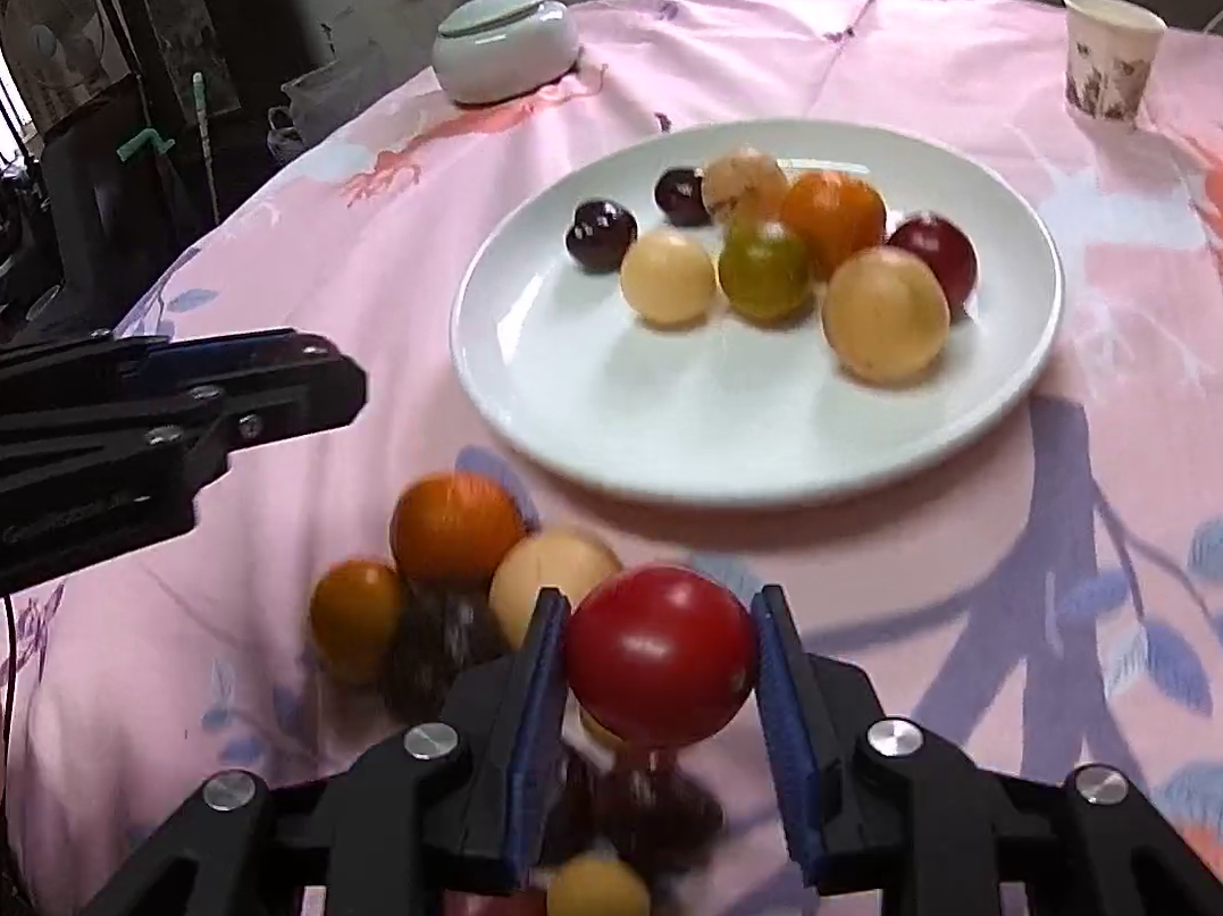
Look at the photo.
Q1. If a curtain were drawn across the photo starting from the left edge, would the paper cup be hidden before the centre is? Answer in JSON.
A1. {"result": "no"}

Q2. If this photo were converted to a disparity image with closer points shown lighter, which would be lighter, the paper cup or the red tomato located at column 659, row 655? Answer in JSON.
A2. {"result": "the red tomato"}

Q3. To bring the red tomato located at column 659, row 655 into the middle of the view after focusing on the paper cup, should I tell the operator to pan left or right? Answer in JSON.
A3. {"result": "left"}

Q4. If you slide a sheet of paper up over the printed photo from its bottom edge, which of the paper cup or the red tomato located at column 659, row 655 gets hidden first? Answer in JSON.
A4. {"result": "the red tomato"}

